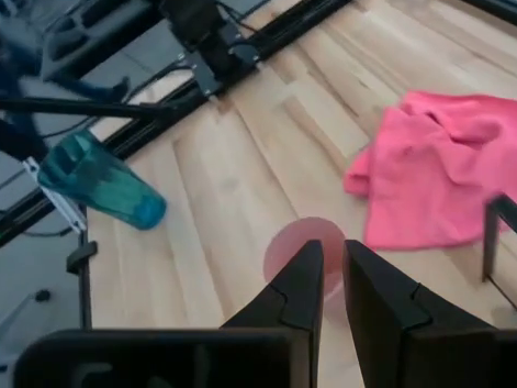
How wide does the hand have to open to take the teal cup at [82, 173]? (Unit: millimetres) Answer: Just about 77 mm.
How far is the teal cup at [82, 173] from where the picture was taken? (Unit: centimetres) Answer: The camera is 45.5 cm from the teal cup at [82, 173].
